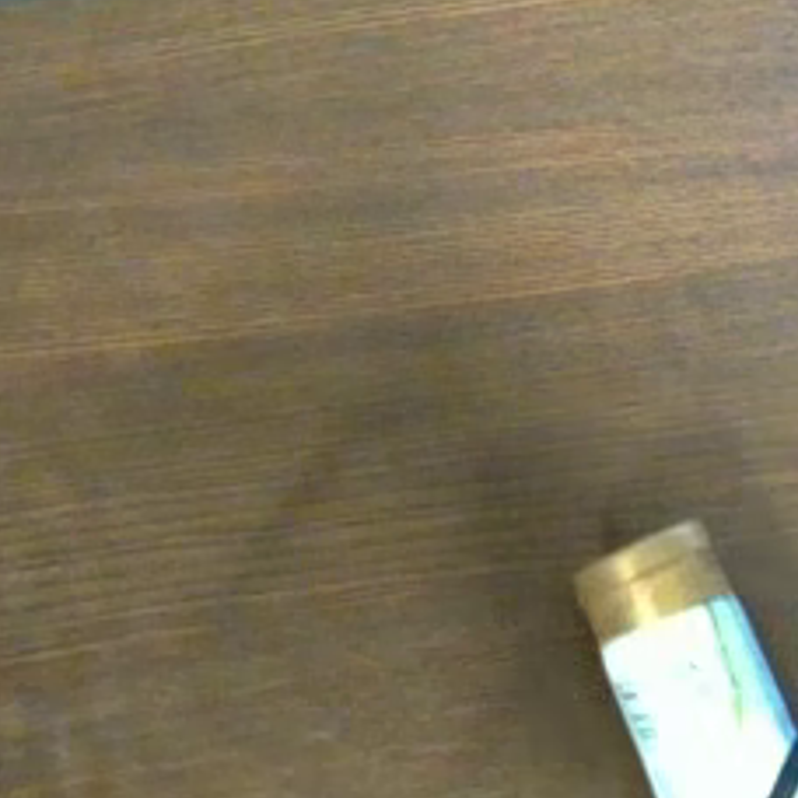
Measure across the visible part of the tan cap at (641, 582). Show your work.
True span ≈ 4.8 cm
Endpoints: (582, 606), (712, 554)
Span in pixels = √((712 − 582)² + (606 − 554)²) = 140 px
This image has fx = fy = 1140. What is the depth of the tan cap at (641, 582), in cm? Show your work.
Depth = focal length × true span ÷ span in pixels = 1140 × 4.8 ÷ 140 = 39.1 cm
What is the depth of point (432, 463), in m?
0.422
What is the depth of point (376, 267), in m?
0.432
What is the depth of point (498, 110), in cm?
44.5
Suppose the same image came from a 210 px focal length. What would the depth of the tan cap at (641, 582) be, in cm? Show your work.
Depth = focal length × true span ÷ span in pixels = 210 × 4.8 ÷ 140 = 7.2 cm
